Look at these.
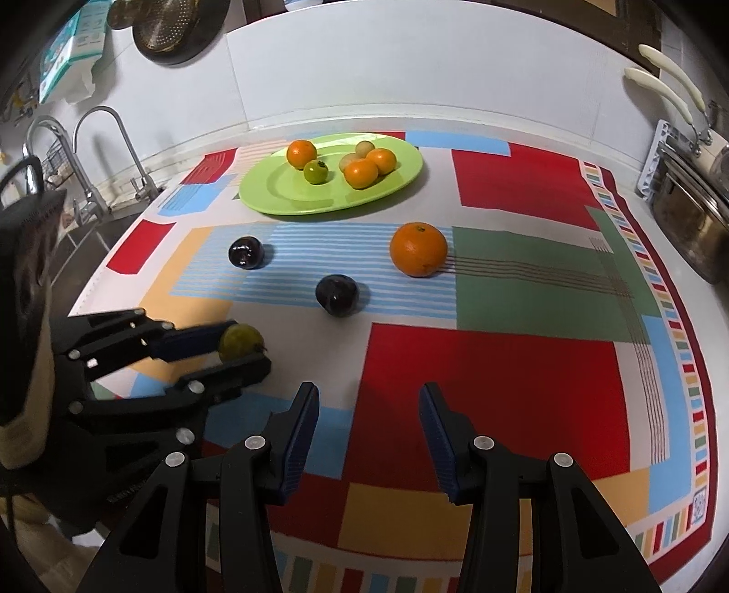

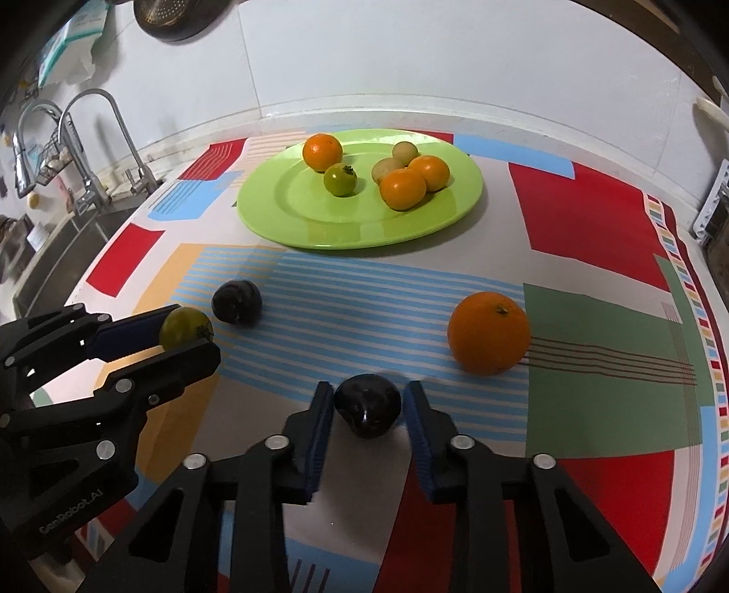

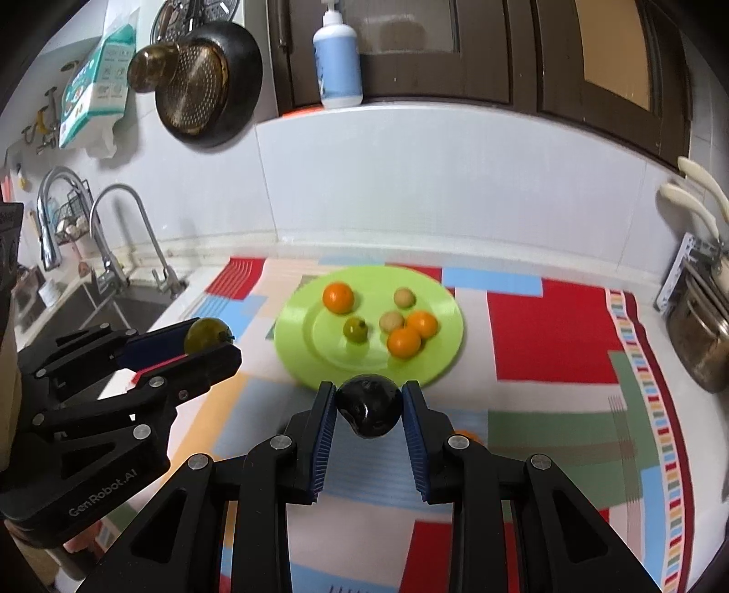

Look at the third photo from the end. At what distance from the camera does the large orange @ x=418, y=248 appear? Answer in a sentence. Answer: I'd say 18.1 centimeters.
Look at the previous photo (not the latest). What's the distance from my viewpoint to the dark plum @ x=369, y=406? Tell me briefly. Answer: Roughly 10.7 centimeters from the viewpoint.
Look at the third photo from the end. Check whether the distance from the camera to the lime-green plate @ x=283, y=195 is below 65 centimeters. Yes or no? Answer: Yes.
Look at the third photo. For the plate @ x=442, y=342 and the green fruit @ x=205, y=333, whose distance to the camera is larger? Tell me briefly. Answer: Probably the plate.
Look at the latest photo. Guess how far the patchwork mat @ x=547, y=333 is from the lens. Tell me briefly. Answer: Estimated at 30.4 centimeters.
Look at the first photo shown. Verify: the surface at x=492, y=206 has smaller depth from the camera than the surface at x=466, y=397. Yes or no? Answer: No.
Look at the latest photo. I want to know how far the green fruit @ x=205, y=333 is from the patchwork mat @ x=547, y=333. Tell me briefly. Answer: About 35.8 centimeters apart.
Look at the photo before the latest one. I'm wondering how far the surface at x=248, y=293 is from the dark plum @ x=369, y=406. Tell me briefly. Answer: Straight line: 9.2 centimeters.
